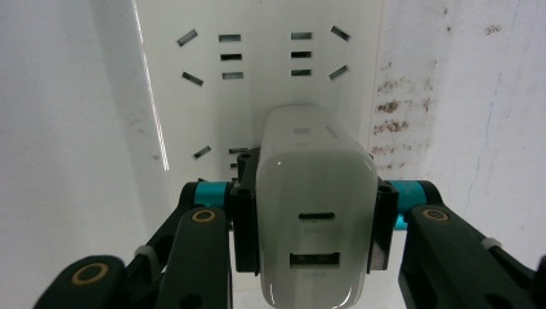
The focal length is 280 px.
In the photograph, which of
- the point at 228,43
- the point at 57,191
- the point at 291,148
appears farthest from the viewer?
the point at 57,191

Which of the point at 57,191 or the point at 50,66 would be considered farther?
the point at 57,191

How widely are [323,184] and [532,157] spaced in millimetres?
171

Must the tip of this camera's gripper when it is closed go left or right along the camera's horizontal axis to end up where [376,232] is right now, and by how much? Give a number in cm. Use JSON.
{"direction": "right", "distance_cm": 2.1}

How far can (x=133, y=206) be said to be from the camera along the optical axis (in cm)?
14.8

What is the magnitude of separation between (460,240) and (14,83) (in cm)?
17.1

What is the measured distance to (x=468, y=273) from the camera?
0.053 metres

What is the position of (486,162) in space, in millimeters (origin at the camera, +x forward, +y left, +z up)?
(164, -126, -5)

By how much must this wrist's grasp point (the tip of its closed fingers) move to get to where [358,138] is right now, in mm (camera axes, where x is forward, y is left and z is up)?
(5, -27, 13)

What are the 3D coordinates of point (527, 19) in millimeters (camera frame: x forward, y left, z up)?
(135, -123, 65)

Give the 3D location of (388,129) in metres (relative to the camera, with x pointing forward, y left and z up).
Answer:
(0.148, -0.061, 0.013)

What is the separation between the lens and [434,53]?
136 millimetres

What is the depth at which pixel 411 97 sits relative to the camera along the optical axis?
0.143 m

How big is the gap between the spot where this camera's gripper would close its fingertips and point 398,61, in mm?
77

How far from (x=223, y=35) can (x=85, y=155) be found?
93 millimetres

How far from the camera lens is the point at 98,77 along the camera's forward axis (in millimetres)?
123

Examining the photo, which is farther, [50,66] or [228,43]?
[50,66]

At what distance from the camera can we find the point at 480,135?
156mm

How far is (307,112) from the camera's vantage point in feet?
0.348

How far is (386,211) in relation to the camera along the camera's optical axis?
78 millimetres

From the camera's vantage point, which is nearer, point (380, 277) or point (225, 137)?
point (225, 137)

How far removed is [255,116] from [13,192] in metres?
0.130

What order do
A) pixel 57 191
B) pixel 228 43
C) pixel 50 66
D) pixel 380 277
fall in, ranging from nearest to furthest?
pixel 228 43, pixel 50 66, pixel 57 191, pixel 380 277

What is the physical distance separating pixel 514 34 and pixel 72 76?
20.8cm

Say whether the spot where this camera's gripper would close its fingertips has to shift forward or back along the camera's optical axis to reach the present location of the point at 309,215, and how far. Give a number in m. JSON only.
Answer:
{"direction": "back", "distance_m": 0.037}

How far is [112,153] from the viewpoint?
5.36 inches

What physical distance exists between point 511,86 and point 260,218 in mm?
158
